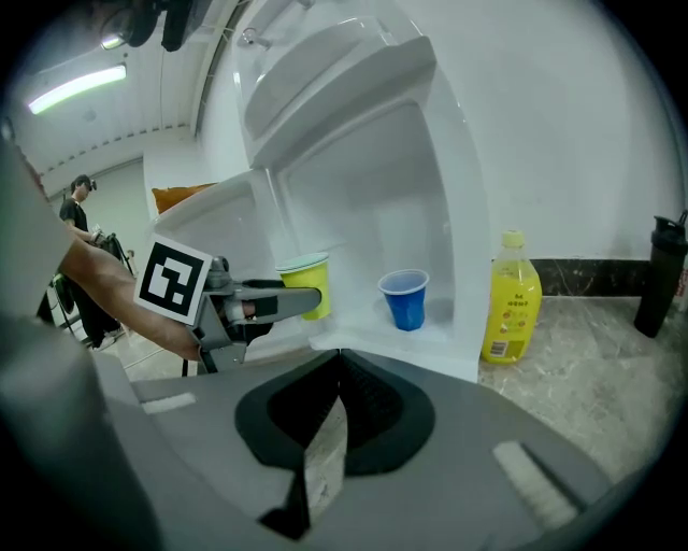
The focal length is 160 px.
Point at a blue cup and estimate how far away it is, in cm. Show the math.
Pixel: (400, 285)
Edge pixels: (403, 270), (403, 329)
Span in the image = 329 − 270 = 59 px
Real span ≈ 9.5 cm
Distance = focal length × real span ÷ span in the image = 160 × 9.5 ÷ 59 = 25.8 cm
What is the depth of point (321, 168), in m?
0.266
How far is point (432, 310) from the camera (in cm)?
26.1
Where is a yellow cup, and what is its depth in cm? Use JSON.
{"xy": [306, 270], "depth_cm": 19.2}
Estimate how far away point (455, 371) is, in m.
0.170
